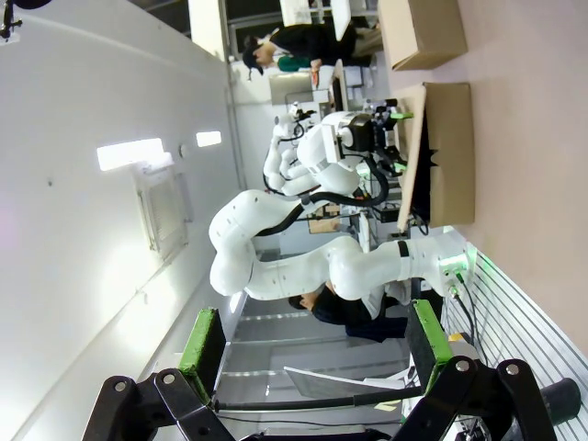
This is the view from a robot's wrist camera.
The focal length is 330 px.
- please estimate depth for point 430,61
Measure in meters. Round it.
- It's 0.50 m away.
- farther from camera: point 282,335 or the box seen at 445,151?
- point 282,335
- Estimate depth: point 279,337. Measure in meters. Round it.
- I'd say 4.45 m.
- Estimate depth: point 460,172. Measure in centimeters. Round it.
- Depth: 50 cm.
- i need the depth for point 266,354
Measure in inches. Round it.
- Looks like 161 in.
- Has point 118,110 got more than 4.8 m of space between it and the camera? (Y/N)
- N
